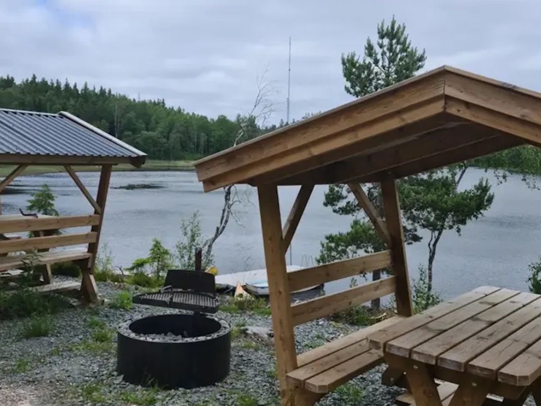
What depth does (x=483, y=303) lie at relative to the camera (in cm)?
424

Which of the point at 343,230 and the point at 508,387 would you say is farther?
the point at 343,230

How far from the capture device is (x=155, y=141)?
3467 centimetres

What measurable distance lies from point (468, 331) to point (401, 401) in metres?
1.16

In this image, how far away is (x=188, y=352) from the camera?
14.4 feet

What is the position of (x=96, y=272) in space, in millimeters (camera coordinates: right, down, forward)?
(-2853, 1141, 9313)

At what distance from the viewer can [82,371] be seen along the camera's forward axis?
4752 millimetres

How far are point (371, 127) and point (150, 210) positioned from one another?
67.7ft

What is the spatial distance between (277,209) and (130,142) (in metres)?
33.6

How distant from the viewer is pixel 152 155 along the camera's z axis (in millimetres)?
32958

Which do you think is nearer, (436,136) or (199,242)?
(436,136)

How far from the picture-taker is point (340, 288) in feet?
41.4

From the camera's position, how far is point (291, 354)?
361 cm

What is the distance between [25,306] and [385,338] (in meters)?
4.75

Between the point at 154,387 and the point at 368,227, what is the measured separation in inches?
320

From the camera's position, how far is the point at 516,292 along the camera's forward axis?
479cm

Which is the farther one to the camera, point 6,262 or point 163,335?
point 6,262

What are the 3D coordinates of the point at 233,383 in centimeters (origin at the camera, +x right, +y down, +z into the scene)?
(-30, 146, 461)

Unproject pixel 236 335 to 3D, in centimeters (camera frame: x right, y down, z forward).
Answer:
(-36, 140, 605)

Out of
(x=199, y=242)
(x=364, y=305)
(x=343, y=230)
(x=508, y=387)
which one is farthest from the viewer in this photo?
(x=343, y=230)

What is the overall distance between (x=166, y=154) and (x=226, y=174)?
2987 centimetres

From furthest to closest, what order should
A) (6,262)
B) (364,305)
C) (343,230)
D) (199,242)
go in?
(343,230) > (199,242) > (364,305) > (6,262)

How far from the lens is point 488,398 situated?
420 centimetres
